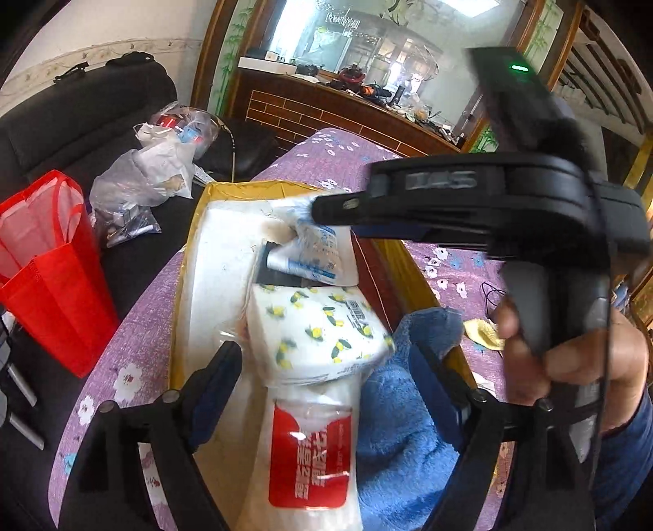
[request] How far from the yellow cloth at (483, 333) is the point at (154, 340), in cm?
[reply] Somewhere around 32.7 cm.
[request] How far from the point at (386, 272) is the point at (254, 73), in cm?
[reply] Somewhere around 127.9 cm.
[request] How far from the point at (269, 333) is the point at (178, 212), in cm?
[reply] Somewhere around 75.0 cm.
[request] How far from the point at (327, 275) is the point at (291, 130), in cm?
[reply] Somewhere around 116.8 cm.
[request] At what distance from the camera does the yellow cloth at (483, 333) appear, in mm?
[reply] About 252 mm.
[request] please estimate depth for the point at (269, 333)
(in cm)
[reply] About 12.0 cm.
